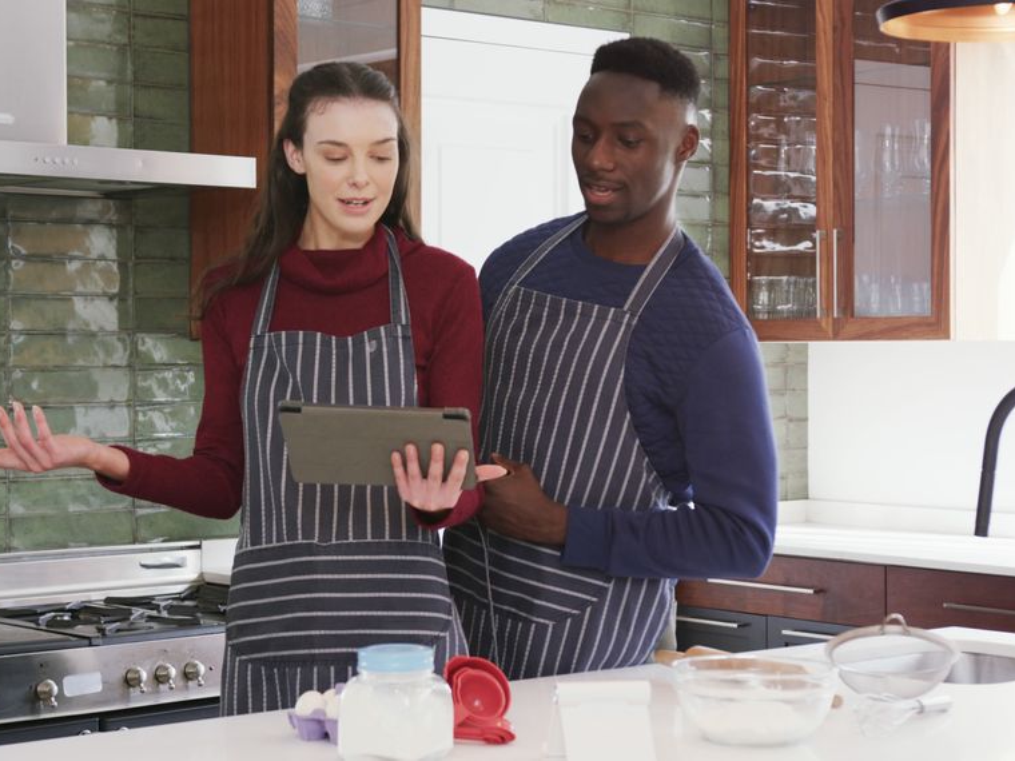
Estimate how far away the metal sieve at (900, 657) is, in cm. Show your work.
Opposite edges: (826, 652), (958, 652)
True size ≈ 15.2 cm
Size in pixels = 958 − 826 = 132 px
Focal length ≈ 1710 px
Depth = focal length × true size / size in pixels = 1710 × 15.2 / 132 = 196.9 cm
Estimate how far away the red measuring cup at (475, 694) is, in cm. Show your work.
Opposite edges: (478, 657), (478, 742)
True size ≈ 9.2 cm
Size in pixels = 742 − 657 = 85 px
Depth = focal length × true size / size in pixels = 1710 × 9.2 / 85 = 185.1 cm
